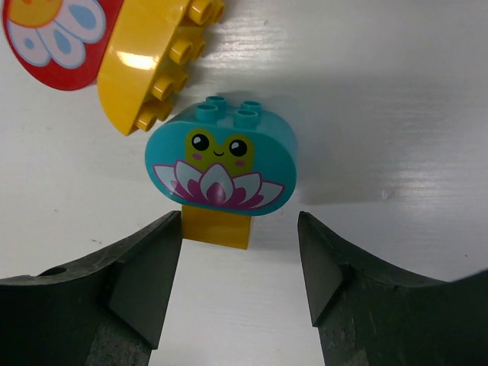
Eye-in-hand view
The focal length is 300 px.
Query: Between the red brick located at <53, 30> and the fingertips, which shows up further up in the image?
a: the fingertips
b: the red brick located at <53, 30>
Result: b
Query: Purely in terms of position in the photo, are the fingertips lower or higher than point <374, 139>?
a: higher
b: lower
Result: b
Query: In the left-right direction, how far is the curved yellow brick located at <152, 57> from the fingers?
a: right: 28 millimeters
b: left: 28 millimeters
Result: b
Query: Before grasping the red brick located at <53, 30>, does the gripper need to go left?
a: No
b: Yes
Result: b
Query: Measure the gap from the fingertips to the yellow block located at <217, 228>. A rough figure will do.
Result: 24 millimeters
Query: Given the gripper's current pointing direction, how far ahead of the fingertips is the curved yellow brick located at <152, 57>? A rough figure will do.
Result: 18 millimeters
